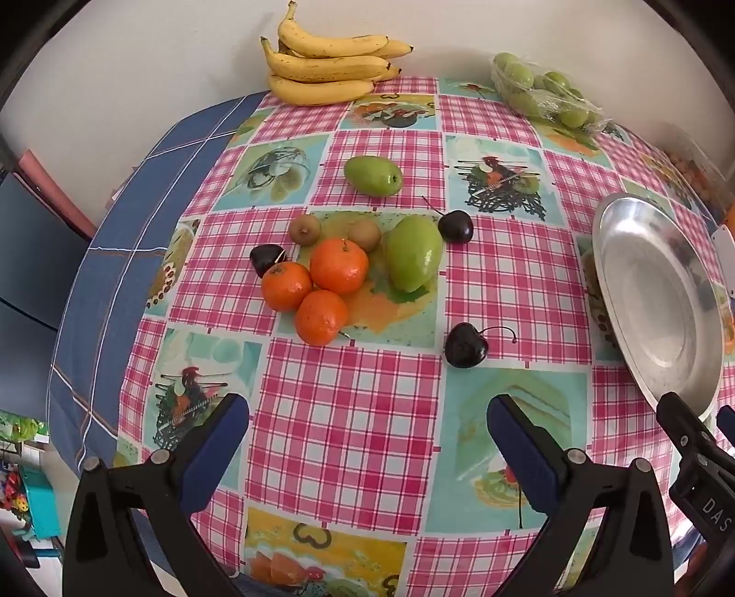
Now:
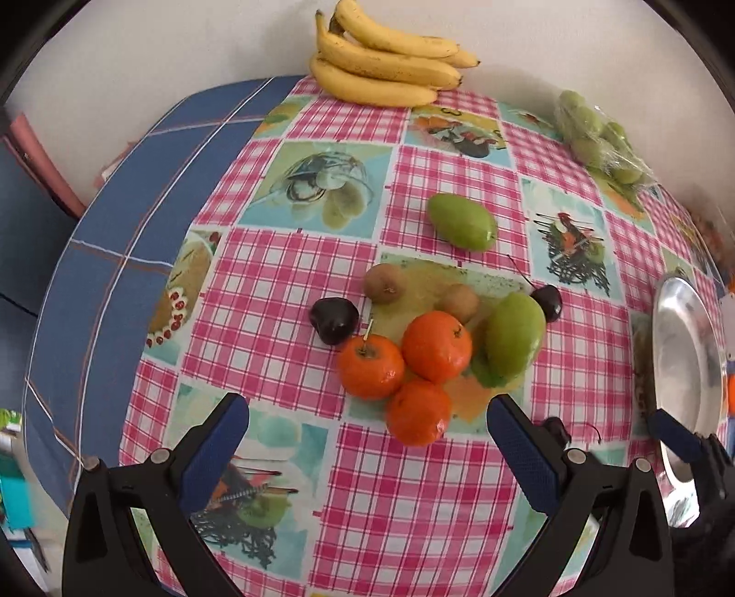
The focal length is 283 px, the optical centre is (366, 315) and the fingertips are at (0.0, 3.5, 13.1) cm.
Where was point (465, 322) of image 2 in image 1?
[371, 249]
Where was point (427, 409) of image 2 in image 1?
[316, 307]
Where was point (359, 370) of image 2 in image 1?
[271, 284]
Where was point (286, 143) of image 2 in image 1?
[250, 147]
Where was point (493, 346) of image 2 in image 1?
[388, 261]
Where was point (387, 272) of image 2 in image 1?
[303, 219]
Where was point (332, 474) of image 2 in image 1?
[263, 381]
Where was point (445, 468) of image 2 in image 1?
[357, 376]
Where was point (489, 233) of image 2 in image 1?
[389, 177]
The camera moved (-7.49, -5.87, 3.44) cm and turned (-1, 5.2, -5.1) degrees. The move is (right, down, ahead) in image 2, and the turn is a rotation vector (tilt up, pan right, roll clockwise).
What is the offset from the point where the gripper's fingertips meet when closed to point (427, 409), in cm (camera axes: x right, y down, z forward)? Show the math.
Match in image 1: (316, 307)
Lens distortion: small
Without the rotation = (316, 307) rotated by (1, -5.2, 5.1) degrees = (290, 296)
Disparity in x = 290 - 427 = -137 px
Pixels from centre = 290 - 366 = -76 px
Depth = (focal length * move right - pixels from centre * move ahead) / disparity = (283 * (-7.49) - (-76) * 3.44) / (-137) = (-2119.67 - (-261.44)) / (-137) = -1858.23 / (-137) = 13.6 cm
Right of the camera ≈ 3.1 cm
Down from the camera ≈ 4.8 cm
Offset = (right, down, depth) - fingertips = (3.1, 4.8, 13.6) - (0.0, 3.5, 13.1) = (3.1, 1.3, 0.5) cm
Between the fingers? maybe
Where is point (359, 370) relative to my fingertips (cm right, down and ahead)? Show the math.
Match in image 1: (271, 284)
Lens distortion: small
Without the rotation = (271, 284) rotated by (1, -5.2, 5.1) degrees = (245, 268)
Disparity in x = 245 - 359 = -114 px
Pixels from centre = 245 - 366 = -121 px
Depth = (focal length * move right - pixels from centre * move ahead) / disparity = (283 * (-7.49) - (-121) * 3.44) / (-114) = (-2119.67 - (-416.24)) / (-114) = -1703.43 / (-114) = 14.9 cm
Right of the camera = (x - centre x) * depth / focal length = (359 - 366) * 14.9 / 283 = -0.4 cm
Down from the camera = (y - centre y) * depth / focal length = (370 - 315) * 14.9 / 283 = 2.9 cm
Offset = (right, down, depth) - fingertips = (-0.4, 2.9, 14.9) - (0.0, 3.5, 13.1) = (-0.4, -0.6, 1.8) cm
Between the fingers? no
